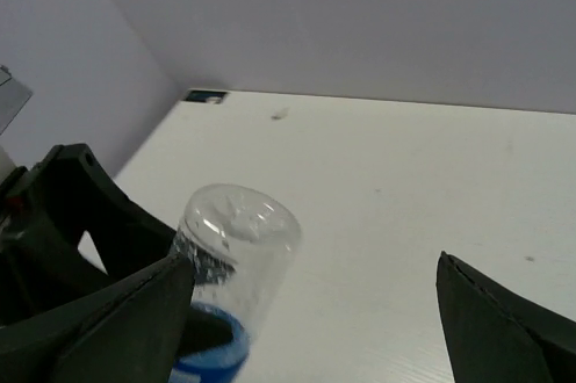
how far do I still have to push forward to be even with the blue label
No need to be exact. Around 0.01 metres.
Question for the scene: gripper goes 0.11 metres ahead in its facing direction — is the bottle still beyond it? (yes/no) No.
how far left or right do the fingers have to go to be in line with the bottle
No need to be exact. Left: 0.05 metres.
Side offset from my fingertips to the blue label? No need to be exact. Left: 0.07 metres.
